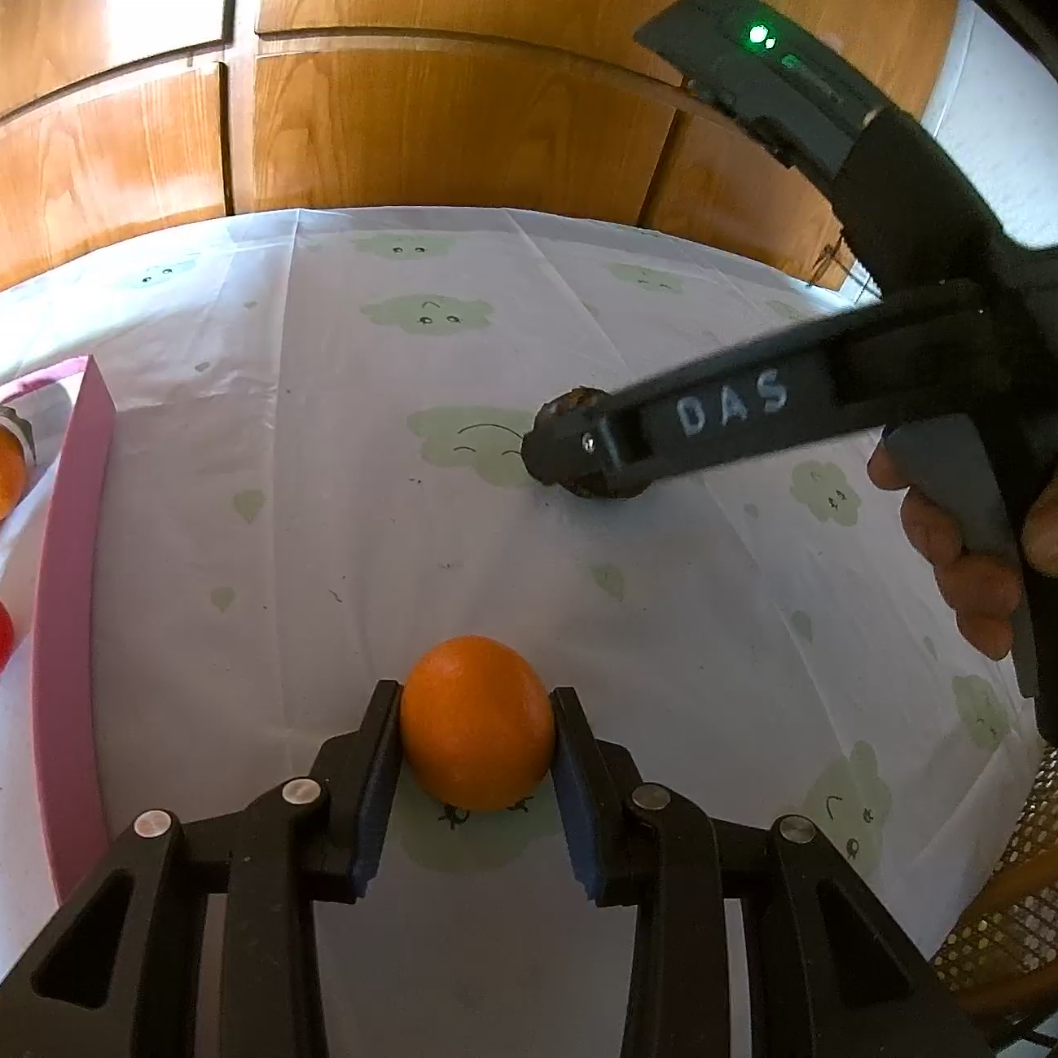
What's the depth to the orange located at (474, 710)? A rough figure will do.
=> 10 centimeters.
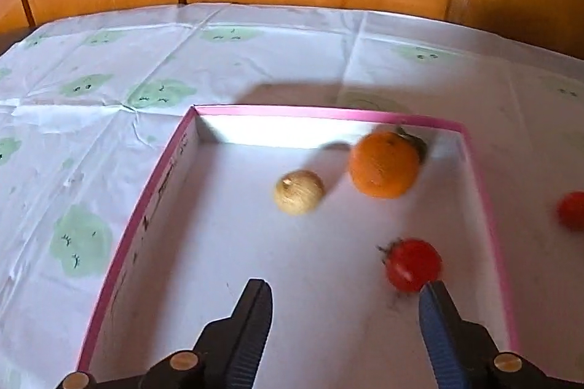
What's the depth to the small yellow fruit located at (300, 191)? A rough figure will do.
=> 21 centimeters.
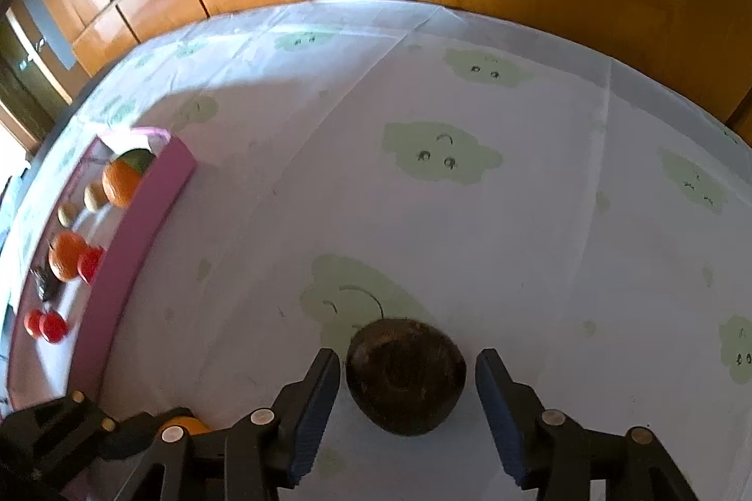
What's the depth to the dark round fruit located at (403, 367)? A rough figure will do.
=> 10 centimeters.
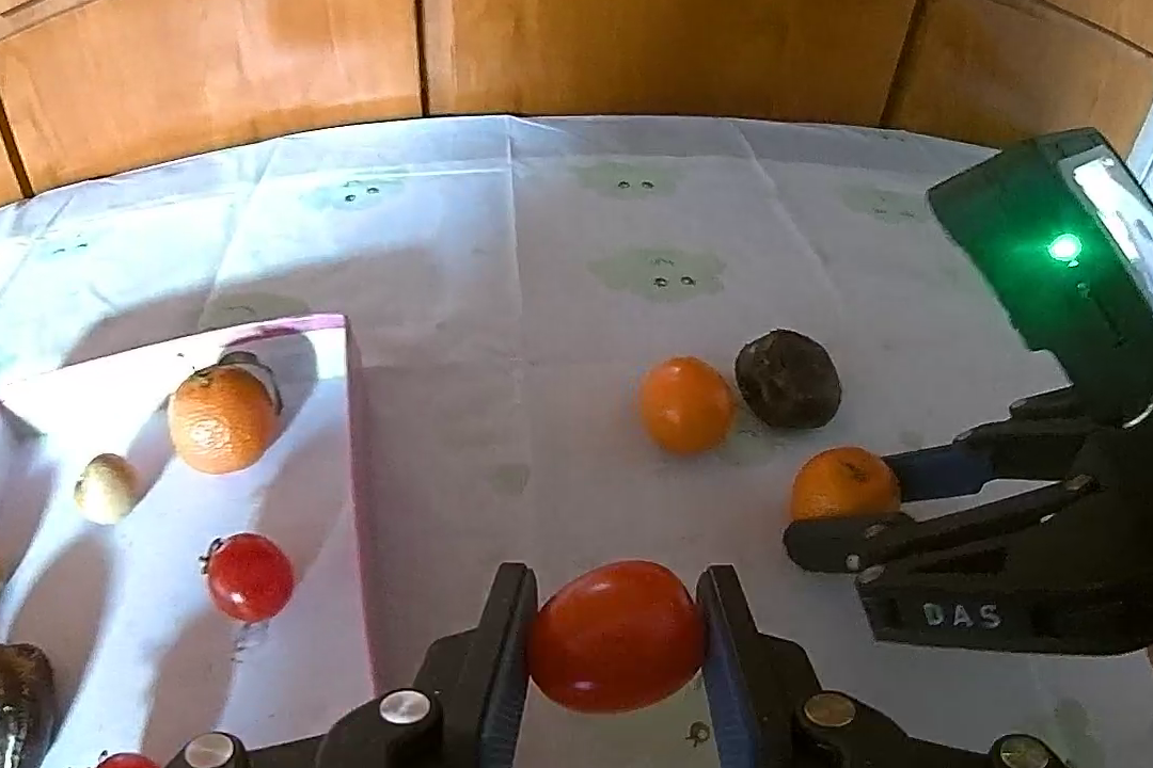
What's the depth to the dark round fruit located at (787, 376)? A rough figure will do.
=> 26 centimeters.
